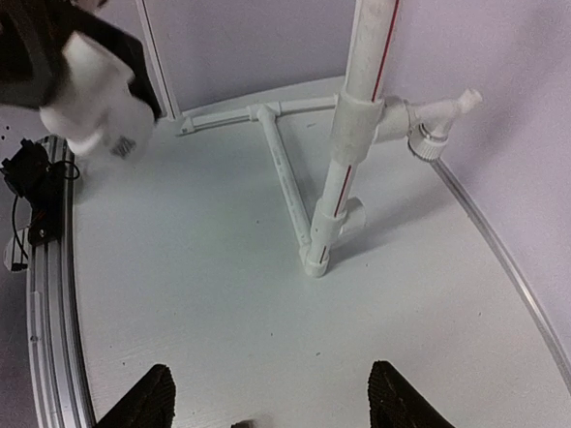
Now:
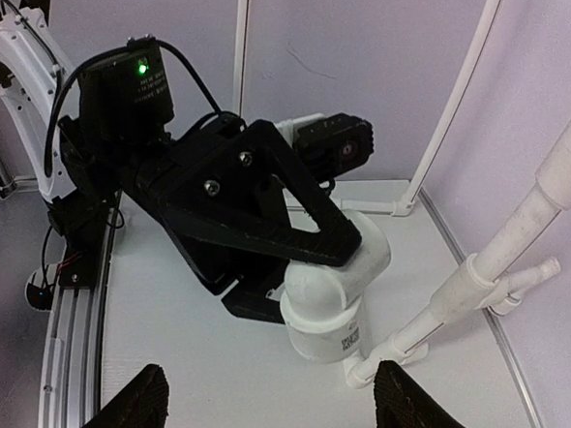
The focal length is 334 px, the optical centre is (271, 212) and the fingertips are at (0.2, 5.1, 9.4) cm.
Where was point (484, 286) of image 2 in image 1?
[361, 106]
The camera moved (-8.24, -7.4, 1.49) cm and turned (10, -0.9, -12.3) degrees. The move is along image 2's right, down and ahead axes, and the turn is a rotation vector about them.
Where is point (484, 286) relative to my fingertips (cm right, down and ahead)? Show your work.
Same point in image 1: (361, 106)
Lens distortion: too large to triangulate
Estimated depth ≈ 21.1 cm
Right of the camera ≈ 15.9 cm
Down from the camera ≈ 5.5 cm
From the fingertips = (right, down, depth) - fingertips = (15.9, 5.5, 21.1) - (0.2, 5.1, 9.4) = (15.7, 0.4, 11.7) cm
Is that point where the fingertips would close? no
